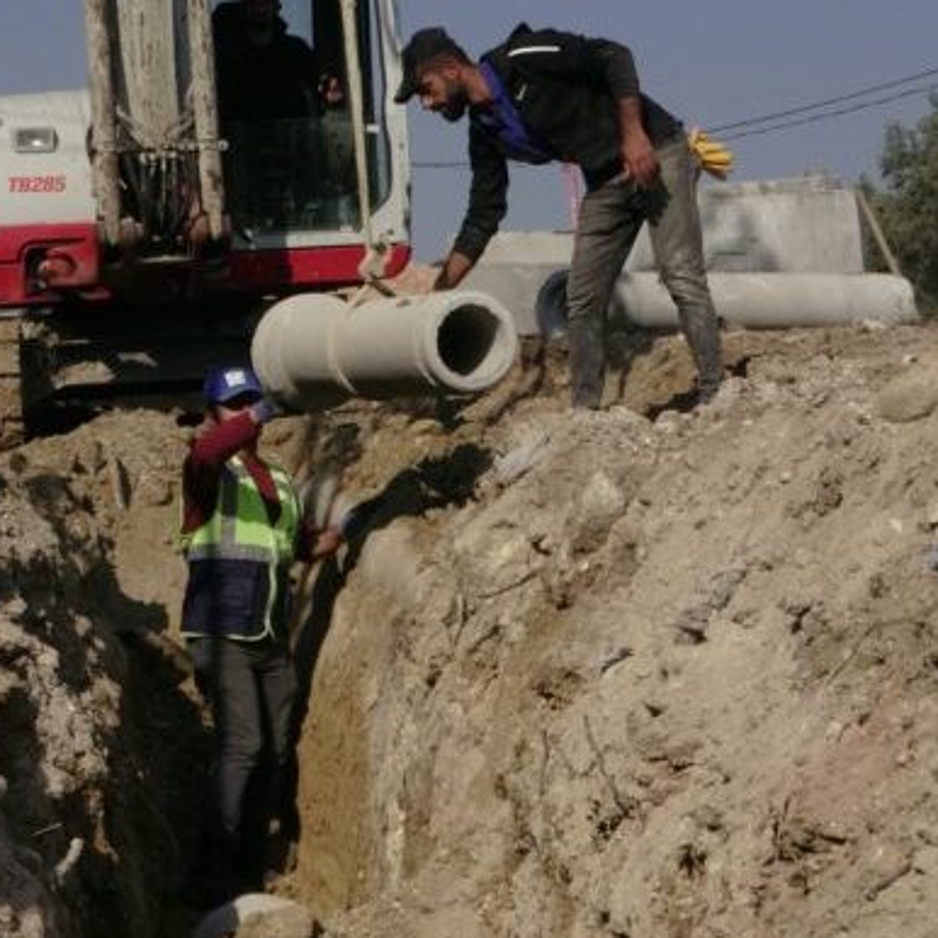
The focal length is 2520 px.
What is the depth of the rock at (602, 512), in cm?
838.3
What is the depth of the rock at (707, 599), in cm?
708.6
